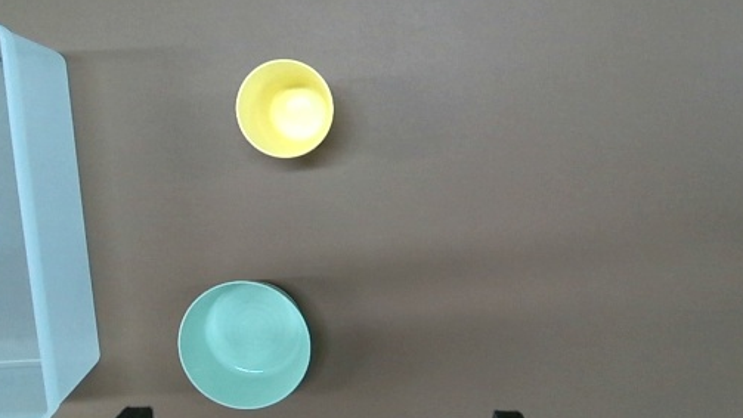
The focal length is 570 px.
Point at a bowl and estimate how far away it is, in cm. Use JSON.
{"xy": [244, 346], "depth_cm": 56.7}
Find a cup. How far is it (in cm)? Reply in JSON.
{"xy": [284, 111], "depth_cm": 52.8}
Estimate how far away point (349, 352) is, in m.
0.57
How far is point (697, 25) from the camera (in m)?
0.52
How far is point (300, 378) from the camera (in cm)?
54.8
